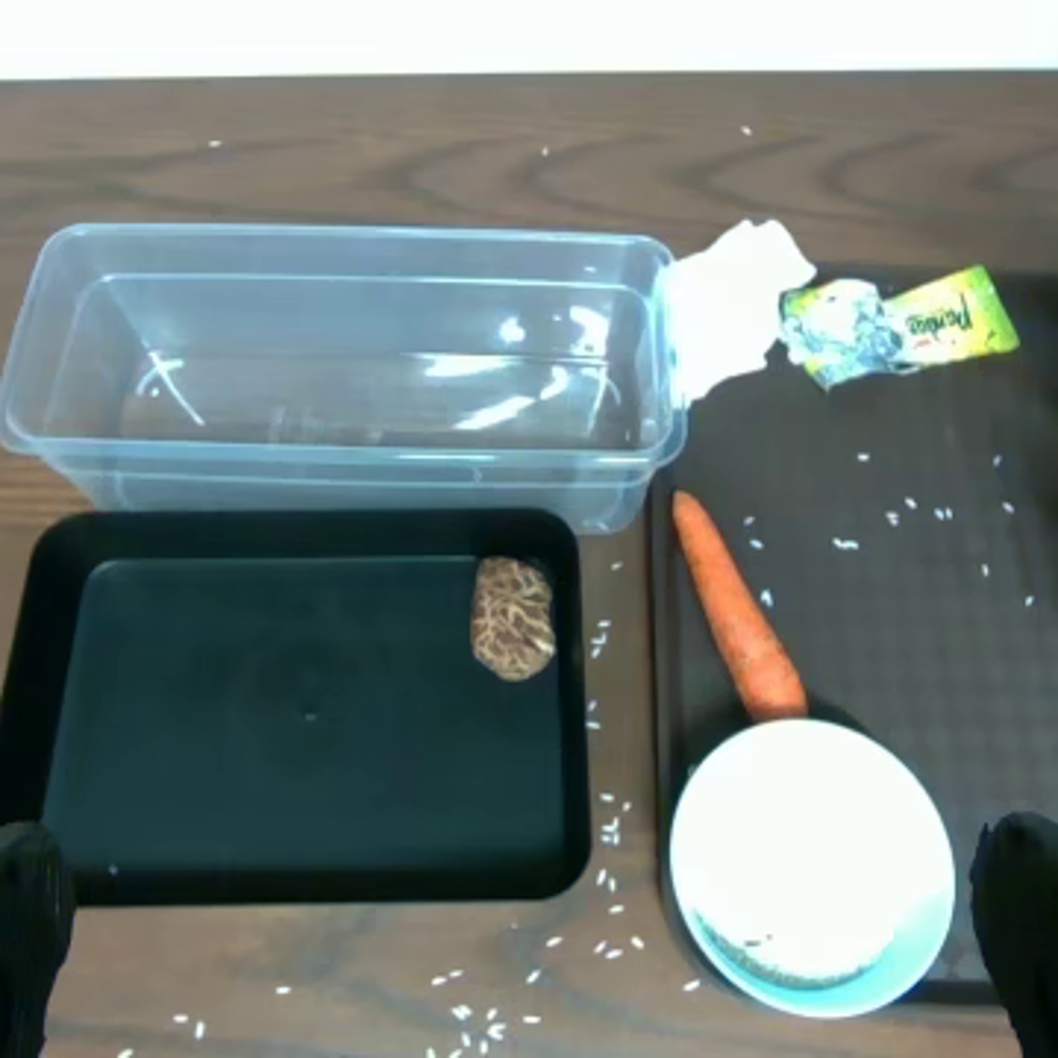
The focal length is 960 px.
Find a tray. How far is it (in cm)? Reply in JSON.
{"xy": [265, 747], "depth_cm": 46.8}
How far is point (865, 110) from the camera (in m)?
0.66
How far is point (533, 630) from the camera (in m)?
0.47
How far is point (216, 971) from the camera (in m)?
0.42
